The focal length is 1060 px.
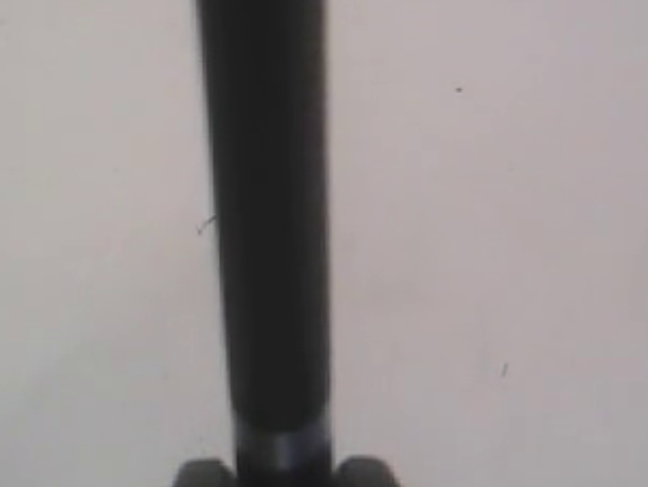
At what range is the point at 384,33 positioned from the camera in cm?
56.9

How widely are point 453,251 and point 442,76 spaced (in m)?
0.12

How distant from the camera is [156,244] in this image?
1.565 feet

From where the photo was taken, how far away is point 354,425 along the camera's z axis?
396 millimetres

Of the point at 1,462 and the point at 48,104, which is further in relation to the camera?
the point at 48,104

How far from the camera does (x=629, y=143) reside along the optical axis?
0.49 m

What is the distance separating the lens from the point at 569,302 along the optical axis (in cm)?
42.5

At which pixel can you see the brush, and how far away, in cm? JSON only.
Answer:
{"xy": [252, 110], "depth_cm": 8.0}

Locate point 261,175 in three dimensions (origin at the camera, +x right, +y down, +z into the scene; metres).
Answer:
(-0.005, -0.005, 0.082)

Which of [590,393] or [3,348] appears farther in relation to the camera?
[3,348]

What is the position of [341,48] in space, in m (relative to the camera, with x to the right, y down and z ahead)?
(0.009, -0.103, 0.565)

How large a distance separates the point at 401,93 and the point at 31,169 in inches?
7.42

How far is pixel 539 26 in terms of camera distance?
0.56 m

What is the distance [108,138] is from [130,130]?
1.2 centimetres

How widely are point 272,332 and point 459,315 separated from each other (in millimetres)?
342

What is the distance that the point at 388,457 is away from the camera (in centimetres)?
38.4

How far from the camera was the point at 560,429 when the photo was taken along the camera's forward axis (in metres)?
0.39
